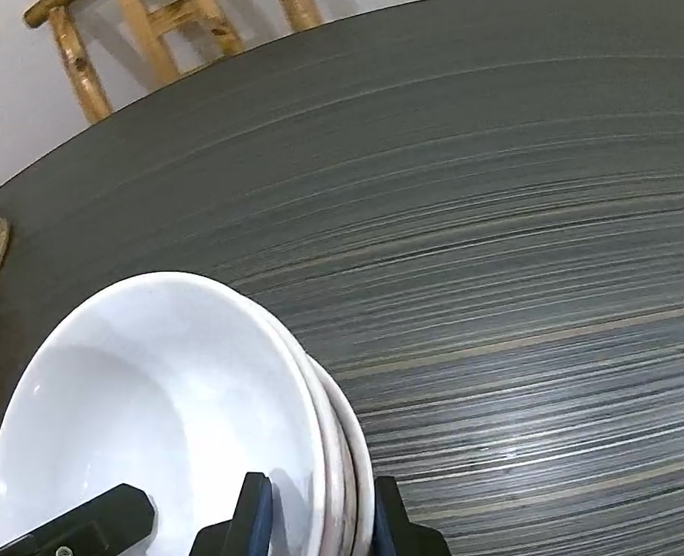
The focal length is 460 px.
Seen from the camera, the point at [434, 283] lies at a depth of 0.228 m.
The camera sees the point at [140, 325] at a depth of 0.113 m.
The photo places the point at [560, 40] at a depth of 0.301 m.
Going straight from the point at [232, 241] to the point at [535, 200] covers 0.181 m.
